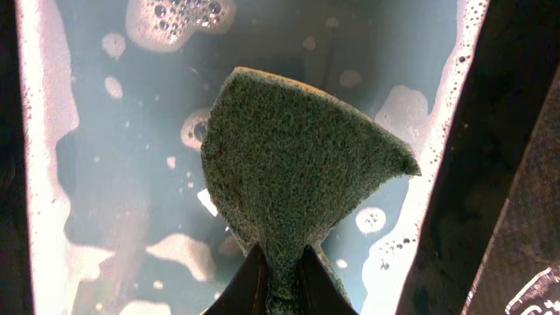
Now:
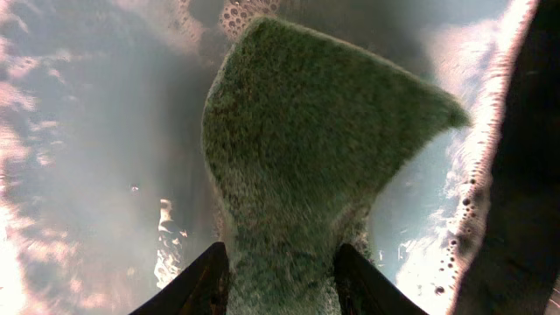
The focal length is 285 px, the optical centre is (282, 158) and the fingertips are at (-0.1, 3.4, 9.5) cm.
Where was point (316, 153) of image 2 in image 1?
[288, 198]
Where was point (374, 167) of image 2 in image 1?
[337, 207]
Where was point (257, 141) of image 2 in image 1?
[242, 183]
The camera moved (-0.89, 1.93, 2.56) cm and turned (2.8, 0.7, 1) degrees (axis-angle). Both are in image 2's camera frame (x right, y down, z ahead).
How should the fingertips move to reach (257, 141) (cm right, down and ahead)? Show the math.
Same point in image 1: (242, 183)
Lens distortion: small
With the camera's turn undone = (242, 183) rotated by (-2.8, -0.7, -1) degrees = (239, 198)
Disparity in y = 198 - 141 = 57 px
Pixels from centre = 198 - 158 = 40 px
Depth = (focal length · move down - pixels from centre · move ahead) / disparity = (285 · 1.93 - 40 · 2.56) / 57 = (550.05 - 102.4) / 57 = 447.65 / 57 = 7.9 cm
Right of the camera = (x - centre x) · depth / focal length = (257 - 282) · 7.9 / 285 = -0.7 cm
Down from the camera = (y - centre y) · depth / focal length = (141 - 158) · 7.9 / 285 = -0.5 cm
Offset = (right, down, depth) - fingertips = (-0.7, -0.5, 7.9) - (-0.1, 3.4, 9.5) = (-0.6, -3.9, -1.6) cm
Between the fingers? no
